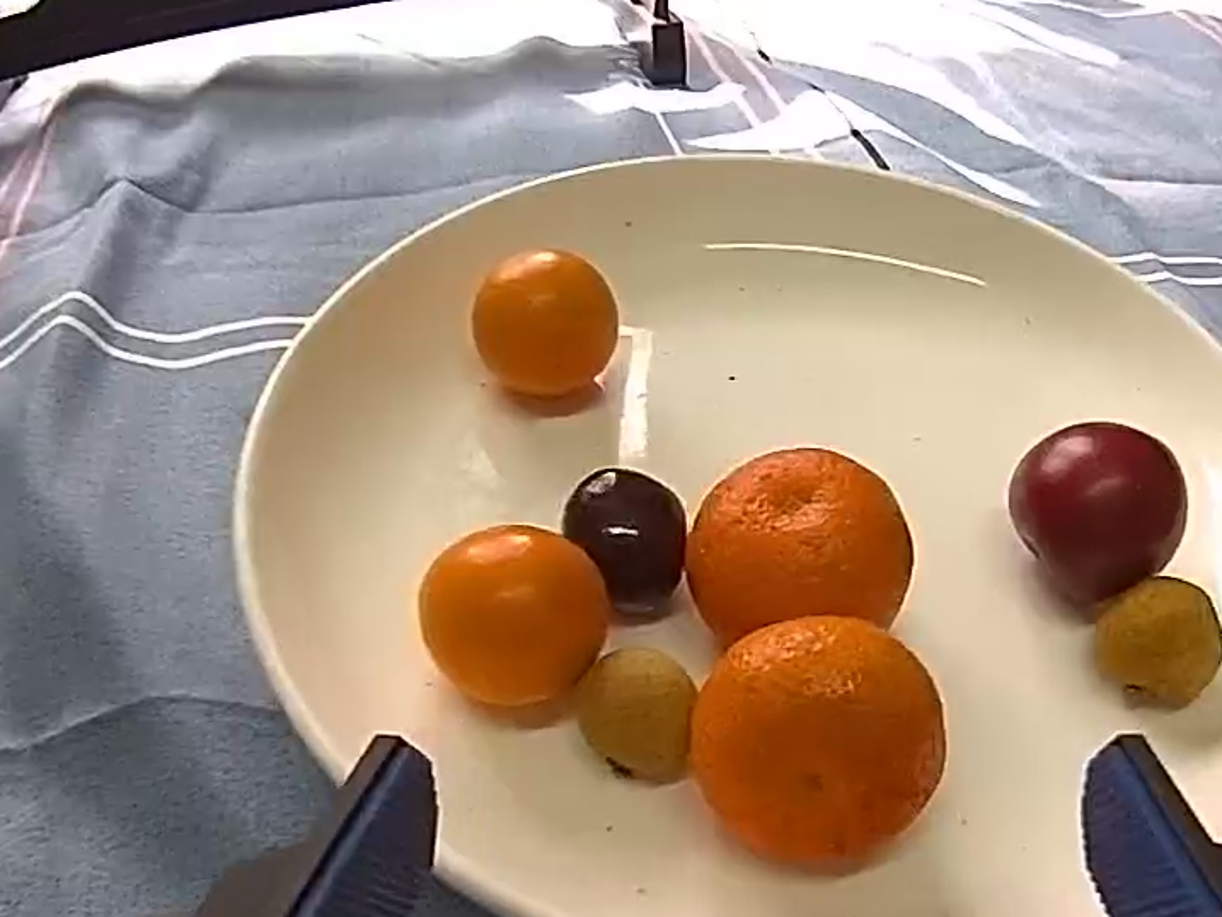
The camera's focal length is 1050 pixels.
Question: Suppose the wrist-camera picture is spun 180 degrees. Of the smaller orange at x=508, y=600 or the large orange at x=820, y=738, which ends up closer to the image's bottom? Return JSON.
Answer: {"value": "the smaller orange"}

Question: Would a rightward swipe starting at the smaller orange at x=508, y=600, as seen by the camera, head toward the large orange at x=820, y=738? Return JSON.
Answer: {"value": "yes"}

Question: If a card slides sideways across the lens and the smaller orange at x=508, y=600 is still visible after the large orange at x=820, y=738 is hidden, which side did the card come from, left or right? Return JSON.
Answer: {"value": "right"}

Question: Which way should the wrist camera pan, right or left, to bring the white plate at x=897, y=322 to the middle of the image? Return JSON.
Answer: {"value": "right"}

